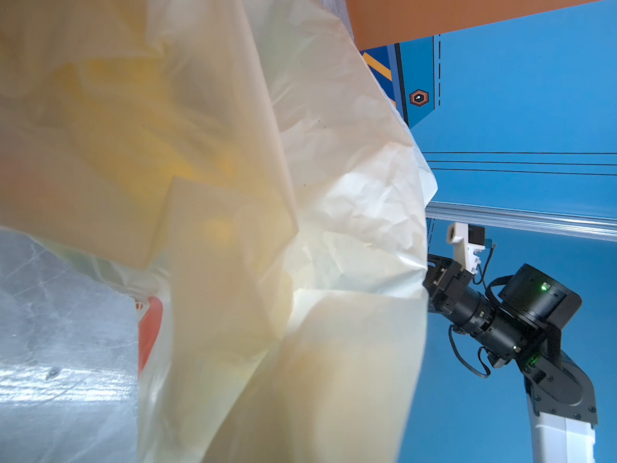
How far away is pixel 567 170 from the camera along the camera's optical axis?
65.0 centimetres

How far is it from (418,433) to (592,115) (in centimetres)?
82.3

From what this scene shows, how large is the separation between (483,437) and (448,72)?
2.765ft

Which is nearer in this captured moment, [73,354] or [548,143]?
[73,354]

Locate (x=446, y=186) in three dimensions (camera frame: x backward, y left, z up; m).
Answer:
(-0.868, -0.461, 0.142)

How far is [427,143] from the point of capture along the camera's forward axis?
29.05 inches

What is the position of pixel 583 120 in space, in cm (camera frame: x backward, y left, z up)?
(-54.0, -57.3, 21.7)

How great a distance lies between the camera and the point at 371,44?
55.3 centimetres

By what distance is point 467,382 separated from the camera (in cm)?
74.2

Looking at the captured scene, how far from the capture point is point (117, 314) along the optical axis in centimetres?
22.6

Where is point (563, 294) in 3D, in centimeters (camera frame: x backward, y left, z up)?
(-33.9, -33.0, -7.6)

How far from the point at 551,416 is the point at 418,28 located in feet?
2.01

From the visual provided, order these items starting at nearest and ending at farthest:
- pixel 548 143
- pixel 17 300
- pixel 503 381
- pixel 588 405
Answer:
pixel 17 300, pixel 588 405, pixel 548 143, pixel 503 381

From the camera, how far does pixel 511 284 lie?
0.37 metres

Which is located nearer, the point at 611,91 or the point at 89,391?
the point at 89,391

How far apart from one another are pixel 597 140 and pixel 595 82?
5.88 inches

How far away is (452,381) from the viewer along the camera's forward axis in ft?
2.48

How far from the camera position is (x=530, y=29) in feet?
1.45

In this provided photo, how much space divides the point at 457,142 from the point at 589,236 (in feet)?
1.59

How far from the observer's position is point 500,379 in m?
0.71

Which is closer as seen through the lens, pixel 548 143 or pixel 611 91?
pixel 611 91

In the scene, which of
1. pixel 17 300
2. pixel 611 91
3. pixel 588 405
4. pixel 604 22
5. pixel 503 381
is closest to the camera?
pixel 17 300

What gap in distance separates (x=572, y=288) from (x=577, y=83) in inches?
20.95
